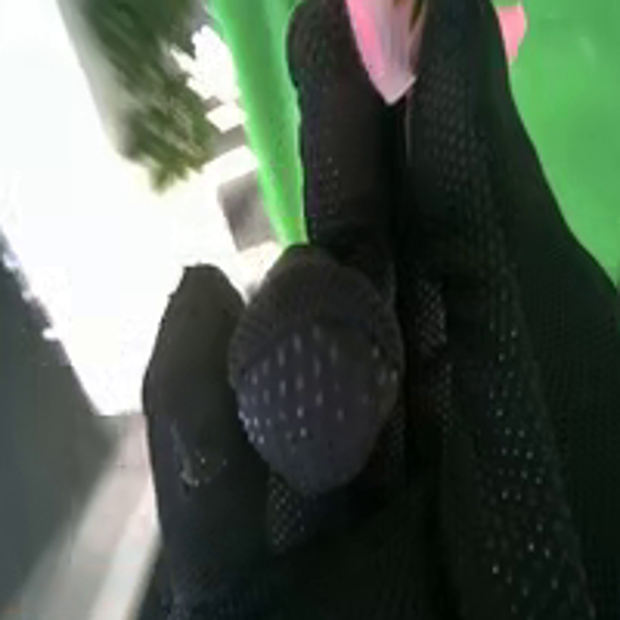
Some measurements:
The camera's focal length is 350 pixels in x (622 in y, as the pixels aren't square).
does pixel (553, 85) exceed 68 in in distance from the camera No
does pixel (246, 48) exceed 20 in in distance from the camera Yes
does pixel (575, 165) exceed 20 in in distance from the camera Yes
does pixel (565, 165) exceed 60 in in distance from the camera No
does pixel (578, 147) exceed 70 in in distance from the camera No
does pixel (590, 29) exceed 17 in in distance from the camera Yes
